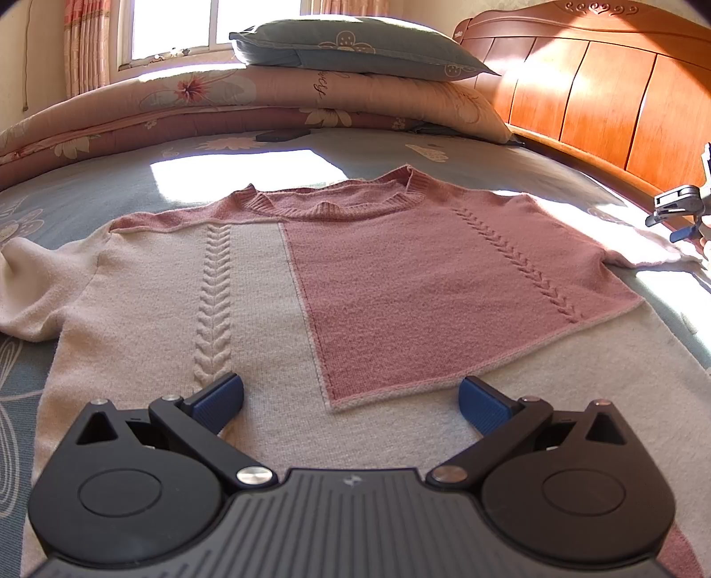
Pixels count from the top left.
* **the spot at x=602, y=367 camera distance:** 15.8 cm
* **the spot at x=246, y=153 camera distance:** 51.2 cm
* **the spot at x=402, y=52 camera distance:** 67.7 cm
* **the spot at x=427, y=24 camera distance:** 153.3 cm
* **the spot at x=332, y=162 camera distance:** 46.8 cm
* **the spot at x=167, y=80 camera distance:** 59.9 cm
